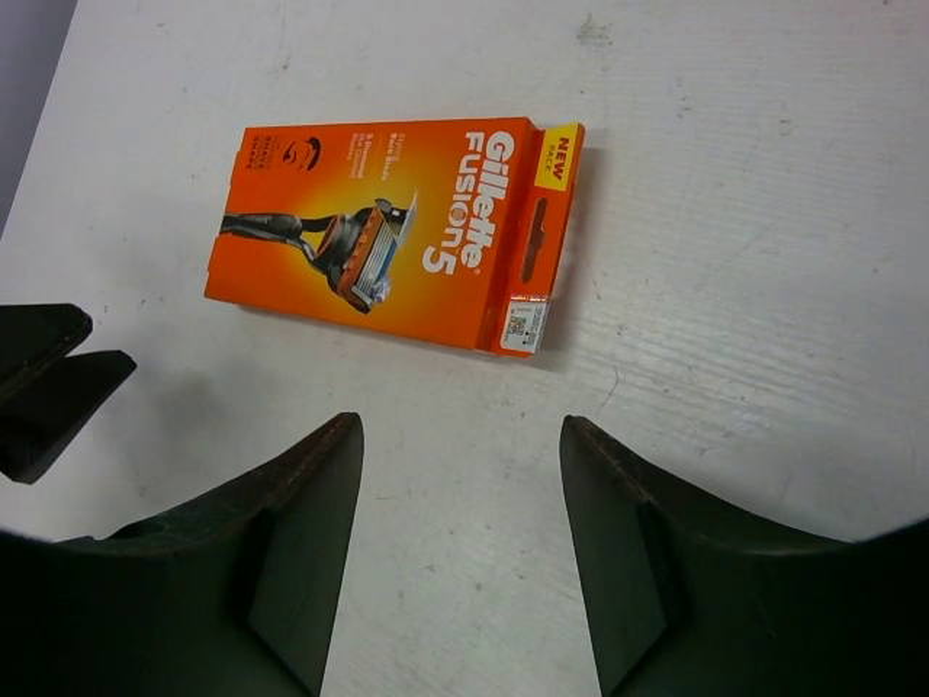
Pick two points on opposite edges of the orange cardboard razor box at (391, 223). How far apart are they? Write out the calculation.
Actual span ≈ 9.6 cm
Opposite edges: (371, 328), (411, 123)
Span in pixels = √((411 - 371)² + (328 - 123)²) = 209 px
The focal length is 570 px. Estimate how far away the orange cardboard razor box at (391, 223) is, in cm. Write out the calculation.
Depth = focal length · actual span / span in pixels = 570 · 9.6 / 209 = 26.2 cm
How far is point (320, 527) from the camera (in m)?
0.109
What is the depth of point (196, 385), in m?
0.342
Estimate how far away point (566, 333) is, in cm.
23.7
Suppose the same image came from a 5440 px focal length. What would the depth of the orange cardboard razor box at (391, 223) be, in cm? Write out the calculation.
Depth = focal length · actual span / span in pixels = 5440 · 9.6 / 209 = 249.9 cm
